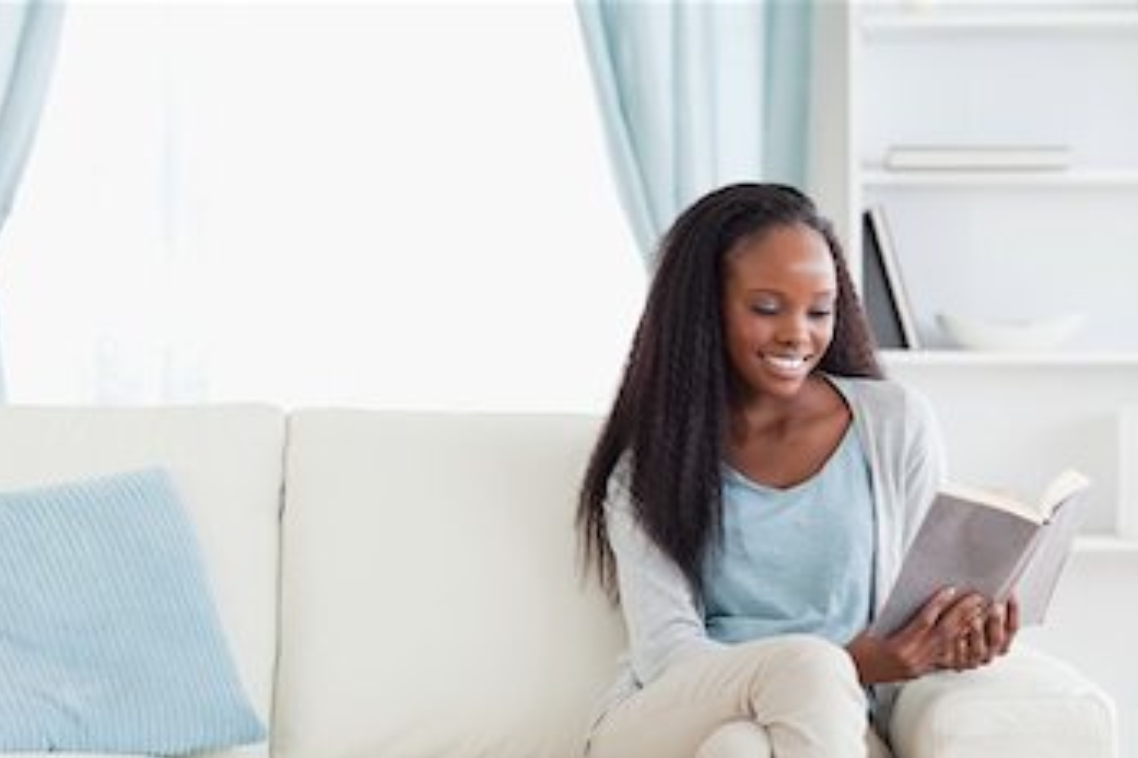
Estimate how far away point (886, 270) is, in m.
4.477
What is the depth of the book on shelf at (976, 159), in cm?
443.8
